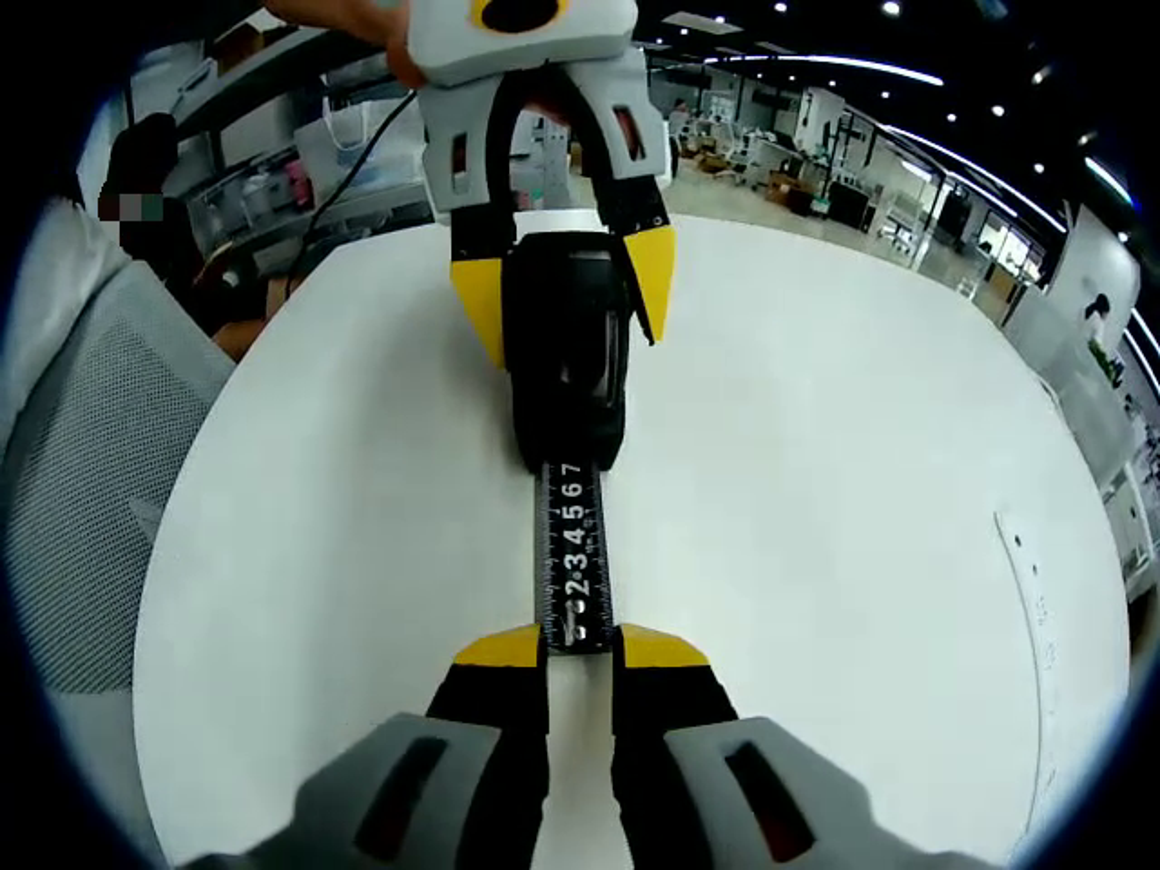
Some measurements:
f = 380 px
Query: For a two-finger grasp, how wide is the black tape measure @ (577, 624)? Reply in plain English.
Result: About 2.3 cm.
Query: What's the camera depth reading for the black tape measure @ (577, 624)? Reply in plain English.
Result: Roughly 11.6 cm from the viewpoint.
